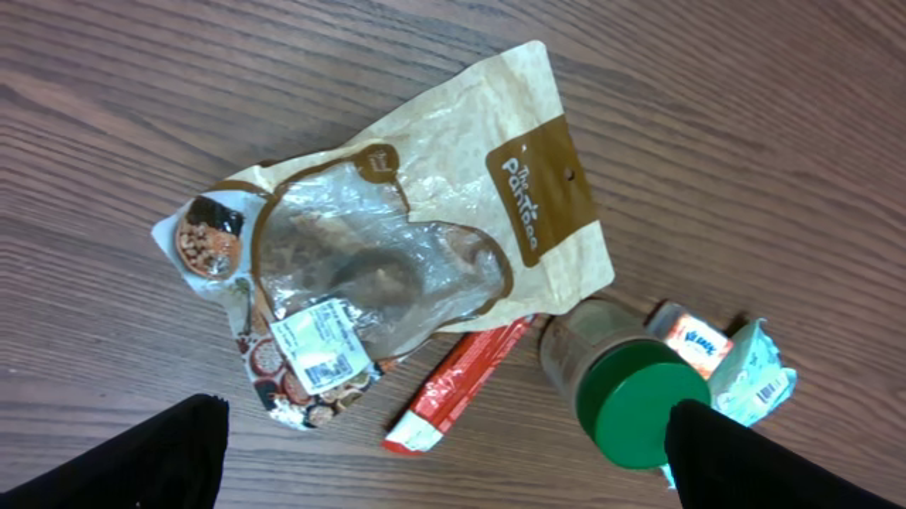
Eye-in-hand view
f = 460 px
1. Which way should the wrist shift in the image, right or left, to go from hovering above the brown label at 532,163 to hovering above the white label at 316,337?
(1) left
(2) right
(1)
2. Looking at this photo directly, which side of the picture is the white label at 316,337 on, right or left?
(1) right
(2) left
(2)
